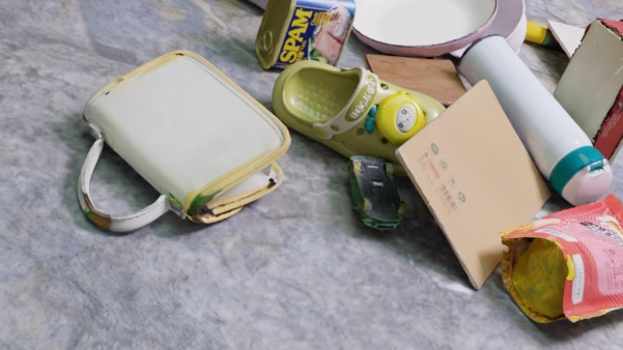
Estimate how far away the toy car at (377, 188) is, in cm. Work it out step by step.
Edge pixels: (360, 155), (388, 230)
Physical size parallel to the image plane ≈ 7.6 cm
Size in pixels = sqrt((388 - 360)^2 + (230 - 155)^2) = 80 px
Focal length ≈ 950 px
Distance from the camera = focal length * physical size / size in pixels = 950 * 7.6 / 80 = 90.2 cm
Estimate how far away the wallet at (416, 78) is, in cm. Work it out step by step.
Edge pixels: (367, 53), (463, 93)
Physical size parallel to the image plane ≈ 11.9 cm
Size in pixels = sqrt((463 - 367)^2 + (93 - 53)^2) = 104 px
Distance from the camera = focal length * physical size / size in pixels = 950 * 11.9 / 104 = 108.7 cm
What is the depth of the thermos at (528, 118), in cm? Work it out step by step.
Edge pixels: (471, 44), (601, 199)
Physical size parallel to the image plane ≈ 22.6 cm
Size in pixels = sqrt((601 - 471)^2 + (199 - 44)^2) = 202 px
Distance from the camera = focal length * physical size / size in pixels = 950 * 22.6 / 202 = 106.3 cm
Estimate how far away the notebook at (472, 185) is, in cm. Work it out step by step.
Edge pixels: (422, 128), (500, 260)
Physical size parallel to the image plane ≈ 15.1 cm
Size in pixels = sqrt((500 - 422)^2 + (260 - 128)^2) = 153 px
Distance from the camera = focal length * physical size / size in pixels = 950 * 15.1 / 153 = 93.8 cm
